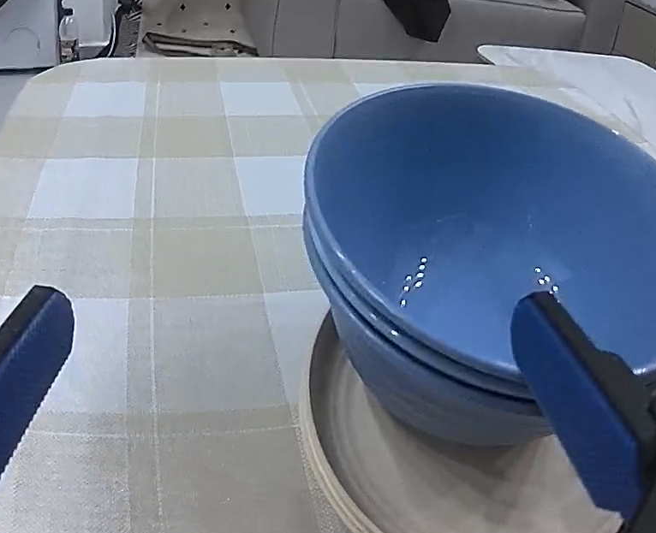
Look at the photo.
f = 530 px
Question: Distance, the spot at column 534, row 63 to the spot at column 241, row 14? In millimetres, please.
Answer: 1517 mm.

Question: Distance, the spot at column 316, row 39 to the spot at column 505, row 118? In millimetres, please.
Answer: 1910 mm.

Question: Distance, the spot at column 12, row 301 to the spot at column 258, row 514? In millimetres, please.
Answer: 212 mm.

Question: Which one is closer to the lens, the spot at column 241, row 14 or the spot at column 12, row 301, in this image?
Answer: The spot at column 12, row 301.

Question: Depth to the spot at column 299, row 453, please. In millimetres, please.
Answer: 271 mm.

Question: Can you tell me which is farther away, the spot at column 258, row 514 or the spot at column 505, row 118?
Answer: The spot at column 505, row 118.

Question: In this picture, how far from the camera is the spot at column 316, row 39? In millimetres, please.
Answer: 1989 mm.

